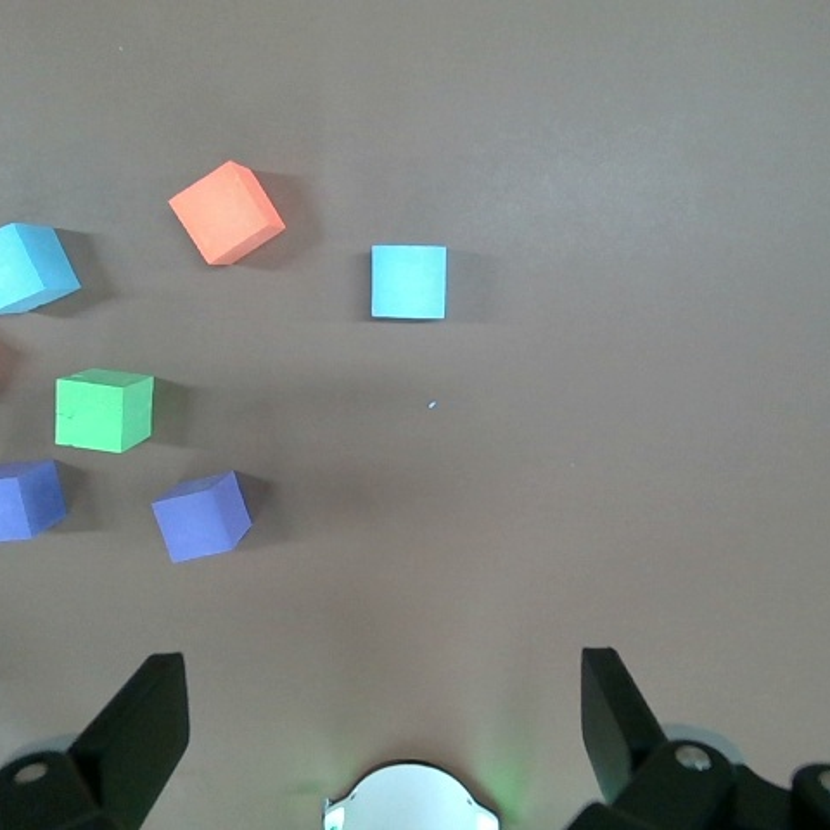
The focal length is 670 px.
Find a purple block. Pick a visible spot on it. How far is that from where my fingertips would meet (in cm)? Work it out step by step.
Where the fingertips would meet: at (385, 661), depth ≈ 16.4 cm
Purple block: at (204, 519), depth ≈ 59.6 cm
Ahead = object depth − fingertip depth = 59.6 − 16.4 = 43.2 cm
Right of the fingertips ≈ -18.9 cm
Down from the fingertips ≈ 3.1 cm
Total distance = √(ahead² + right² + down²) = √(43.2² + (-18.9)² + 3.1²) = 47.3 cm
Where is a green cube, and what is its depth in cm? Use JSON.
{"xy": [104, 407], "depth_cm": 57.9}
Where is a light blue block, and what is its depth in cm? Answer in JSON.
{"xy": [16, 267], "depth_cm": 55.9}
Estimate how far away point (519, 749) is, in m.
0.709
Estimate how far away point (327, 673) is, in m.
0.697
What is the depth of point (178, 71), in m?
0.575
